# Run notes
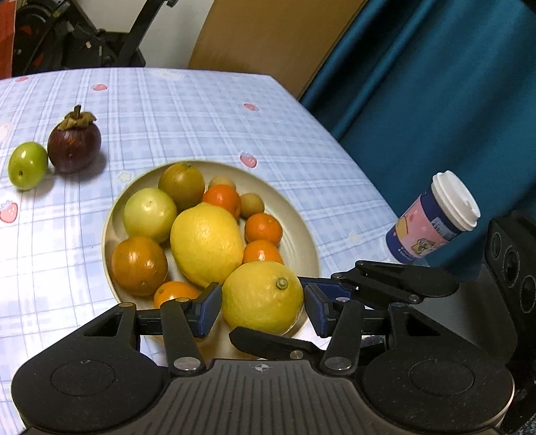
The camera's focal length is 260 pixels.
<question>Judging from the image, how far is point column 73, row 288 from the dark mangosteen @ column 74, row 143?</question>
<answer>Just about 0.119 m.</answer>
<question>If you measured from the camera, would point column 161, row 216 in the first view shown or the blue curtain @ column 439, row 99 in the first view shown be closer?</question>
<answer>That's point column 161, row 216 in the first view shown.</answer>
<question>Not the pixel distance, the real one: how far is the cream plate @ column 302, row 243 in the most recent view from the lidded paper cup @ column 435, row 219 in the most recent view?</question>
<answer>They're about 0.166 m apart.</answer>
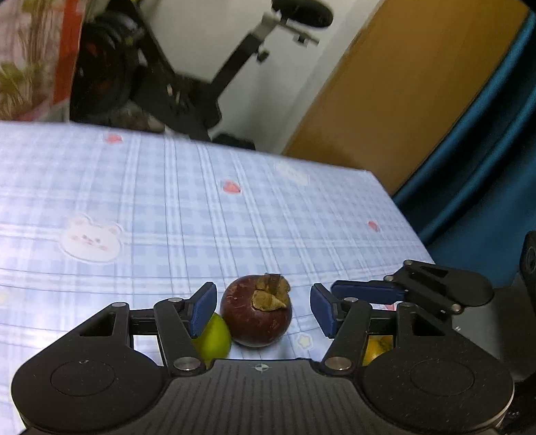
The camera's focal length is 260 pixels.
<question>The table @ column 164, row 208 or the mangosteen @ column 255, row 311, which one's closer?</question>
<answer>Closer: the mangosteen</answer>
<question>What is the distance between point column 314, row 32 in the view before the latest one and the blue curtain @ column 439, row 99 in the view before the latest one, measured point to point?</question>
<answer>Roughly 0.317 m in a straight line.</answer>
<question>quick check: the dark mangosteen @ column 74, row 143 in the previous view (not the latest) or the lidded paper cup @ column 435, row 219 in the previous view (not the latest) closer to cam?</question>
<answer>The dark mangosteen is nearer.</answer>
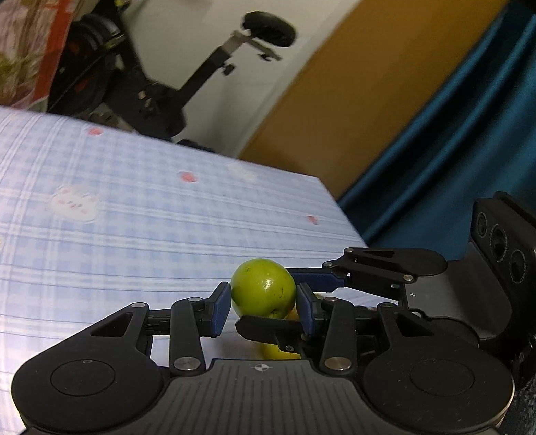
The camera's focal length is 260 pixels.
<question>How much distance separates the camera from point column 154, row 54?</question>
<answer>0.869 m or so.</answer>
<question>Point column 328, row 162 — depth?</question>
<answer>The camera is 0.653 m from point column 328, row 162.</answer>
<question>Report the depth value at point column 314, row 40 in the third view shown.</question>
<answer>0.987 m from the camera.</answer>
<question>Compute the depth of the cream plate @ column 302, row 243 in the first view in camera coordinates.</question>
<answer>Somewhere near 0.234 m.</answer>
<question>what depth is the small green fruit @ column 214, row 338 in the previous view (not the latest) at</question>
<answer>The small green fruit @ column 214, row 338 in the previous view (not the latest) sits about 0.149 m away.</answer>
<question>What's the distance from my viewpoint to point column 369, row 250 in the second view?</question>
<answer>Point column 369, row 250 in the second view sits about 0.357 m away.</answer>
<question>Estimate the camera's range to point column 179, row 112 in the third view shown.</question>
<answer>Estimated at 0.851 m.</answer>
